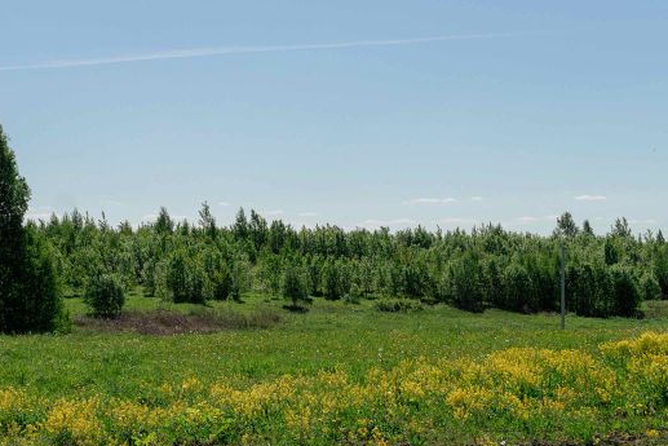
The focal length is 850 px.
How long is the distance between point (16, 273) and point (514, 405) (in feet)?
126

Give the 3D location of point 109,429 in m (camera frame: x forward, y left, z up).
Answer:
(14.56, 3.86, -3.53)

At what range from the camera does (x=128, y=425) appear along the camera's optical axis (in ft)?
48.5

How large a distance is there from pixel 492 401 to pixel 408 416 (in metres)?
1.84

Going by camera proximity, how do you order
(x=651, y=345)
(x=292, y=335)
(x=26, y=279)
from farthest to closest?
1. (x=26, y=279)
2. (x=292, y=335)
3. (x=651, y=345)

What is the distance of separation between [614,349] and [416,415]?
361 inches

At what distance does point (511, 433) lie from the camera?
14.1 metres

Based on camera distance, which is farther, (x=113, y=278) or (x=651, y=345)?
(x=113, y=278)

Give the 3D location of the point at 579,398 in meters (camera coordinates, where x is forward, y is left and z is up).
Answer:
(16.40, -4.67, -3.35)

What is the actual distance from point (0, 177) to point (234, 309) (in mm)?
30709

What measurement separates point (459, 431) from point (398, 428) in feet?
3.33

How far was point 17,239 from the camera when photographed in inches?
1882

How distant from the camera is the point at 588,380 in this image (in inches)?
706

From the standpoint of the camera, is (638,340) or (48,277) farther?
(48,277)

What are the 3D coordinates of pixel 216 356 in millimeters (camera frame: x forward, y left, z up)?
(24456, 3401, -3825)

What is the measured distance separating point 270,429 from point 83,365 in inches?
391

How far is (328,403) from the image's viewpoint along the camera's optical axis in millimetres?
15984

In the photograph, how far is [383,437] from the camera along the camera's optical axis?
13910mm

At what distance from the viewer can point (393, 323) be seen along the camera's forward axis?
52244mm

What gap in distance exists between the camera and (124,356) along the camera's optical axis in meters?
25.0

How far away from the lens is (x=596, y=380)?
17.8 meters

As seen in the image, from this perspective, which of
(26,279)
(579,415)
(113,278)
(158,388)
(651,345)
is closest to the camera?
(579,415)
